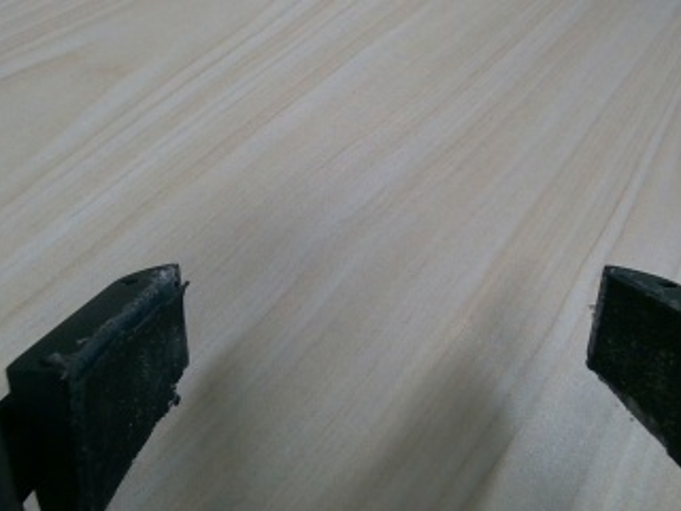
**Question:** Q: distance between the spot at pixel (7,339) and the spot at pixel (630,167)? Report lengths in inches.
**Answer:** ~7.8 inches

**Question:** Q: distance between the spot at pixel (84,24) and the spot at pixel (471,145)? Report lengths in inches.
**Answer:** ~5.8 inches

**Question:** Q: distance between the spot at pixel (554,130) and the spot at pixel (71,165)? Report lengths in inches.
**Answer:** ~6.4 inches

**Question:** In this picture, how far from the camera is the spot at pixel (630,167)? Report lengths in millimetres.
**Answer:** ~160 millimetres

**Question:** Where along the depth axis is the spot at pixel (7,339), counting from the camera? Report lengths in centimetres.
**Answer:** ~11.8 centimetres

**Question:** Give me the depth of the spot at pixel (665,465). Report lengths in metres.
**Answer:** ~0.118 metres

